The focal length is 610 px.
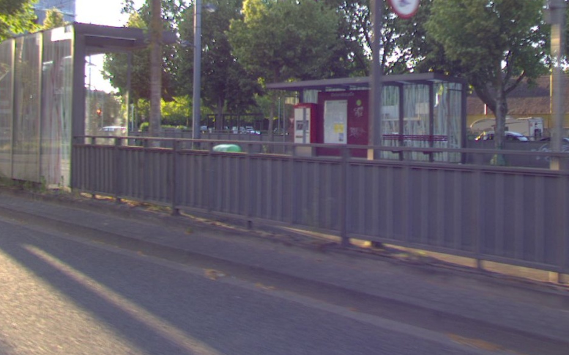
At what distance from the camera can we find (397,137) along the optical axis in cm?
2020

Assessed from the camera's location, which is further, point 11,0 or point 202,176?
point 11,0

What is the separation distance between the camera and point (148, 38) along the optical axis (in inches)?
416

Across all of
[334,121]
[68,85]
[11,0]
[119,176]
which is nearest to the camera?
[119,176]

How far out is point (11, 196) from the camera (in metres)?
11.1

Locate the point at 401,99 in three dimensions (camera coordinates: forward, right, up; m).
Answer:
(20.12, 3.92, 2.53)

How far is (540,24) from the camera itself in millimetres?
16481

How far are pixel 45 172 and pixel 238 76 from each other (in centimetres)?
3483

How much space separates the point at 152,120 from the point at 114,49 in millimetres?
3685

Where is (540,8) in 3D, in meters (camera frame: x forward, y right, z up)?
(15.46, 6.83, 4.37)

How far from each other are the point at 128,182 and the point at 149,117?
1.13 metres

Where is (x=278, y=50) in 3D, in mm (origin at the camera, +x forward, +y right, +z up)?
(22794, -191, 4670)

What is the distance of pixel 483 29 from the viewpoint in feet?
51.4

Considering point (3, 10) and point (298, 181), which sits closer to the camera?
point (298, 181)

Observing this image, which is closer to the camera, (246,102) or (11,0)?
(11,0)

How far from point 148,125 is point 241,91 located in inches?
1369

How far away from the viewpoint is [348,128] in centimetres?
2151

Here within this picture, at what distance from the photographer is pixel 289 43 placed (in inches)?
886

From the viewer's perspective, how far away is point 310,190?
20.1ft

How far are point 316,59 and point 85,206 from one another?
51.6 feet

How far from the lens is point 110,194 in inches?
352

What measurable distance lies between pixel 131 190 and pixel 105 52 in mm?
4862

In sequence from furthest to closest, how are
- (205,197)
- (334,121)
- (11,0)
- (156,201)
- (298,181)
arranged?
(334,121)
(11,0)
(156,201)
(205,197)
(298,181)
